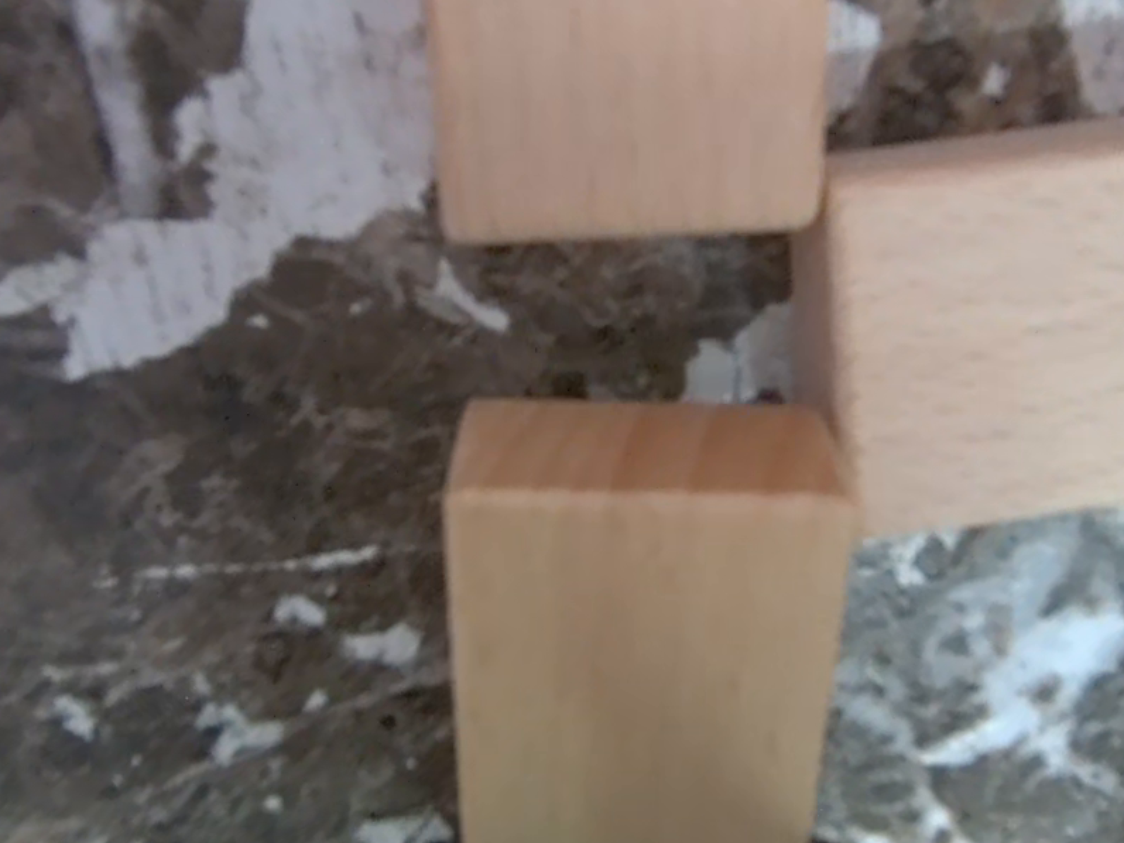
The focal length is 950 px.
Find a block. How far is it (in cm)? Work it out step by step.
Location: (638, 657)
Edge pixels: (459, 803), (815, 803)
Size in pixels = 815 - 459 = 356 px
Physical size: about 3.0 cm
Depth = focal length * physical size / size in pixels = 950 * 3.0 / 356 = 8.0 cm
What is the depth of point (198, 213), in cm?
8.3
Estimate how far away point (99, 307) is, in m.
0.084
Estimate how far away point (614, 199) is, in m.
0.070
